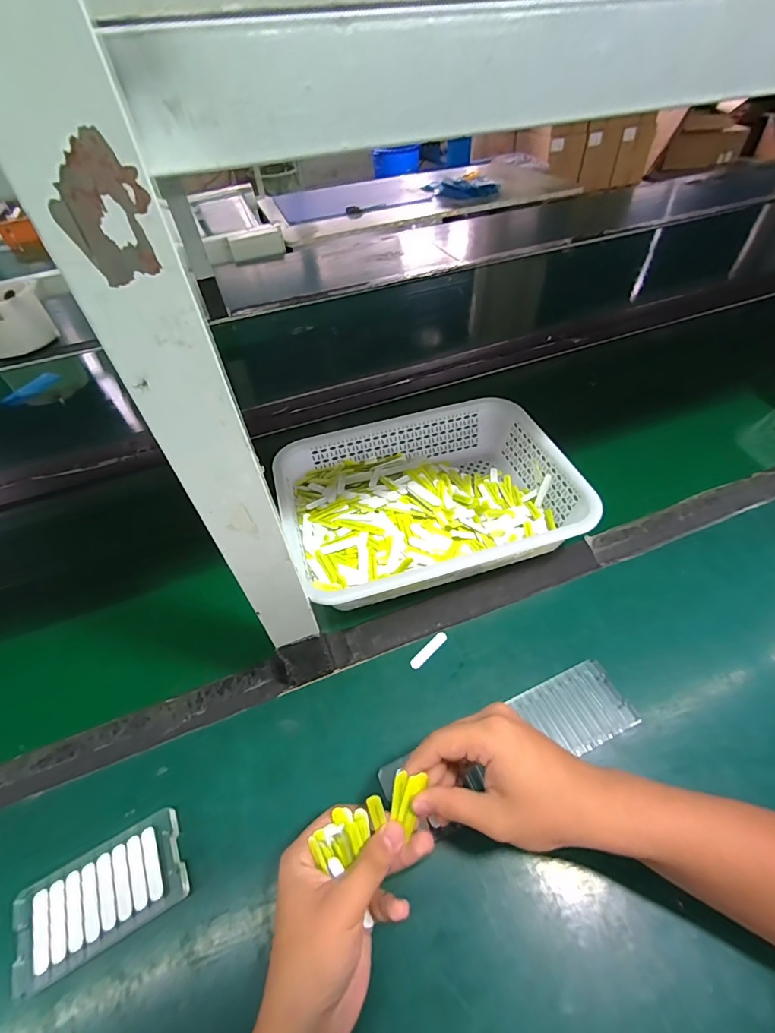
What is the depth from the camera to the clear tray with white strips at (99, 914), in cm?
34.4
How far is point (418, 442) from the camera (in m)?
0.52
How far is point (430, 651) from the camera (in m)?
0.46
